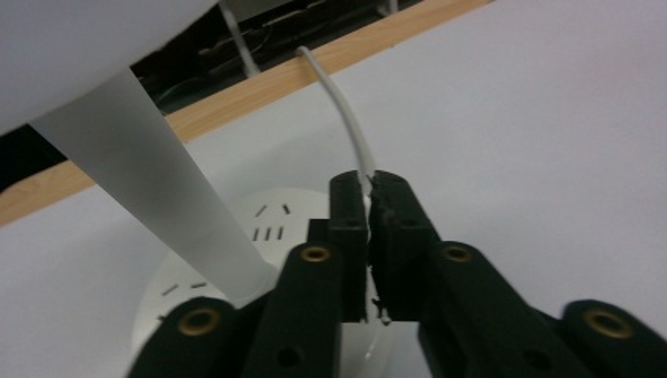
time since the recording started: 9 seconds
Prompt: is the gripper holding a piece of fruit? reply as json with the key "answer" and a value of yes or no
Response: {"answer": "no"}

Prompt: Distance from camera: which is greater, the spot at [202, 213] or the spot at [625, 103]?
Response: I think the spot at [625, 103].

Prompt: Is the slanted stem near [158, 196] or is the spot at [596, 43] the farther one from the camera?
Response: Farther: the spot at [596, 43]

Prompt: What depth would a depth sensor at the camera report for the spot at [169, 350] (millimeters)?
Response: 51 millimeters.

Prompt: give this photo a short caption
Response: black gripper over a white slotted base

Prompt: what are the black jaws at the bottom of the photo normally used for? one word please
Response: gripping

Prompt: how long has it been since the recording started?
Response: it's been 9 seconds since the recording started.

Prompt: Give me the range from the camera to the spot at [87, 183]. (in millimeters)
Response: It's about 298 millimeters away.

